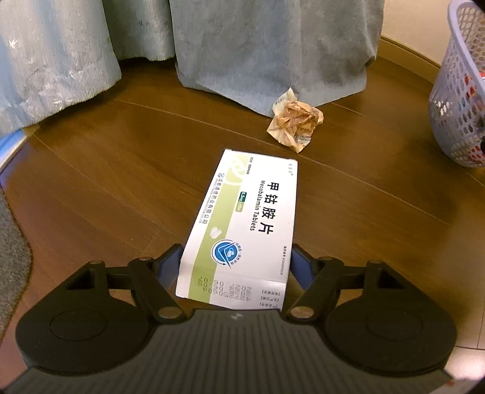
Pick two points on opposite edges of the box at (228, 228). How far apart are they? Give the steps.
True size ≈ 6.6 cm
Edges: (194, 223), (292, 239)
Size in the image = √((292 - 194)² + (239 - 223)²) = 99 px
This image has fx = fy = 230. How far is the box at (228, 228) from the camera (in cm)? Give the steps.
Distance from the camera = focal length · true size / size in the image = 230 · 6.6 / 99 = 15.3 cm
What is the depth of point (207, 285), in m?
0.128
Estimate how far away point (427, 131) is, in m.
0.288
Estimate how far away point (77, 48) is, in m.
0.228
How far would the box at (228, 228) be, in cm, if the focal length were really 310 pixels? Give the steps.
Distance from the camera = focal length · true size / size in the image = 310 · 6.6 / 99 = 20.7 cm
